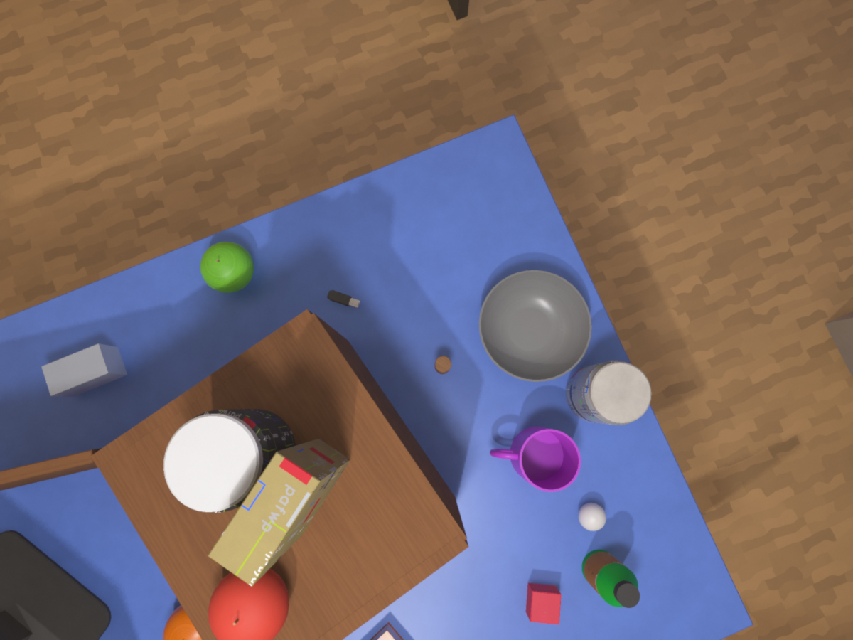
Q1. Seen from the camera, which is farther off, the jar at [222, 456] or the block at [543, 604]?
A1. It would be the block.

Q2. Quick one: depth of the box at [279, 508]? No need to be exact.
A2. Around 0.4 metres.

Q3. Which of the spot at [133, 35] or the spot at [384, 565] is the shorter distance from the camera?
A3. Pretty sure it's the spot at [384, 565].

Q4. What's the distance to the spot at [693, 198] from the camera position? No need to be exact.
A4. Approximately 1.9 metres.

Q5. Depth to the spot at [583, 155], please. No need to be exact.
A5. Estimated at 1.9 metres.

Q6. Estimate how far from the lens the spot at [431, 450] is. No need to be exact.
A6. I'd estimate 0.9 metres.

Q7. Tell me the distance from the viewpoint to the spot at [15, 129]. No need to be exact.
A7. 1.9 metres.

